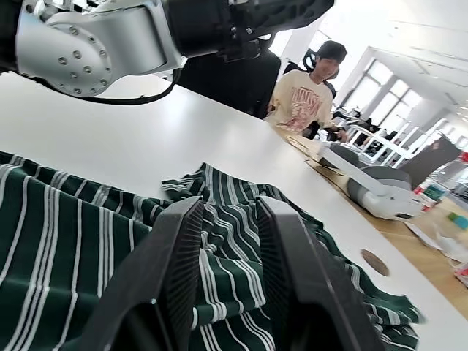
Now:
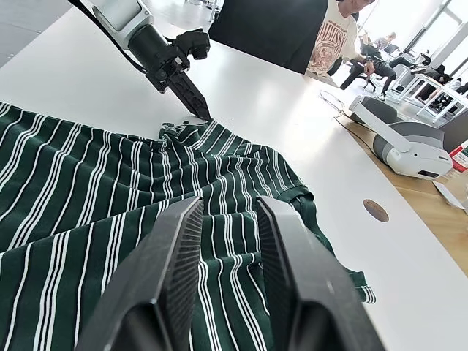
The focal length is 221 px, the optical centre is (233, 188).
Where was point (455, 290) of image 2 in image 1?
out of view
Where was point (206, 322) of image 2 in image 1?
out of view
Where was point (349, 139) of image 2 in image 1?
[321, 181]
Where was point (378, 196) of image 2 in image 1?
[369, 244]
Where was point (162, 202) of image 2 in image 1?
hidden
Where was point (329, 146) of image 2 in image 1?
[308, 191]
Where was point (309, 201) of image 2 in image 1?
hidden
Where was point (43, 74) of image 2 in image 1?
out of view
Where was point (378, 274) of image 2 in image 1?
out of view
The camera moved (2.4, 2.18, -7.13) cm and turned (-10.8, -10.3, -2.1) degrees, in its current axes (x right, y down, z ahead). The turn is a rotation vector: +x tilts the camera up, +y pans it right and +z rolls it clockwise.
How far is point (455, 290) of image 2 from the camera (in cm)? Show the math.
In image 1: out of view, so can't triangulate
Estimated depth ~ 30.8 cm
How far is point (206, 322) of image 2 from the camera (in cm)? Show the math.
In image 1: out of view, so can't triangulate
Estimated depth ~ 17.1 cm
